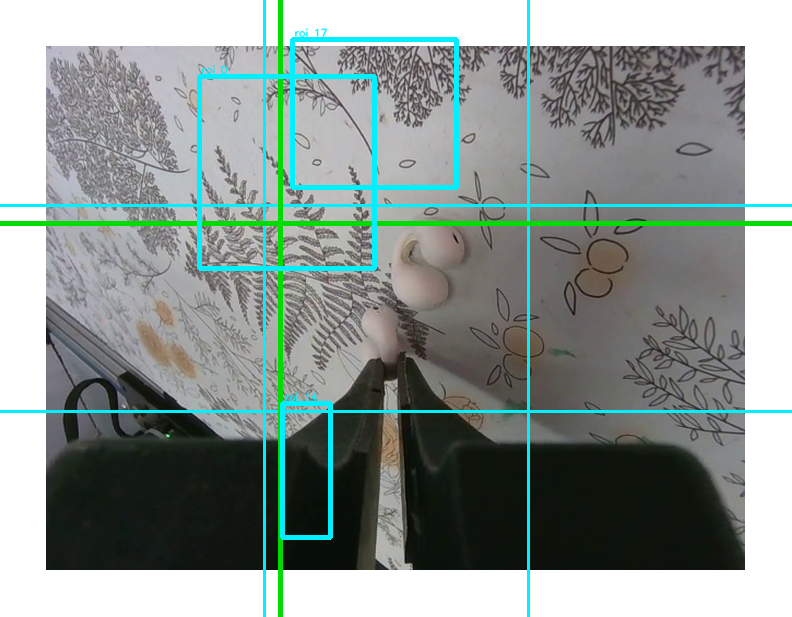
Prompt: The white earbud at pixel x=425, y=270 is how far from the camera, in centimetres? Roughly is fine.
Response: 13 centimetres

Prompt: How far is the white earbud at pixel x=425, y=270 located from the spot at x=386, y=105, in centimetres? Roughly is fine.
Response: 5 centimetres

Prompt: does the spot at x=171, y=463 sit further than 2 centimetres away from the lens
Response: yes

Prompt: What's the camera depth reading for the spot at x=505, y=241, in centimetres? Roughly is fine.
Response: 12 centimetres

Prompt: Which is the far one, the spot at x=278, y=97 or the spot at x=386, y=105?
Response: the spot at x=278, y=97

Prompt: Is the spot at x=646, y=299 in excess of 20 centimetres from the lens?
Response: no

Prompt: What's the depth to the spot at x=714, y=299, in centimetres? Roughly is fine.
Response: 10 centimetres

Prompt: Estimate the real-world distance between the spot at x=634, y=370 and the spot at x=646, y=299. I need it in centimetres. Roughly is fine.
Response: 2 centimetres

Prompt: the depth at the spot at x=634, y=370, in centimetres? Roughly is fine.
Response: 11 centimetres

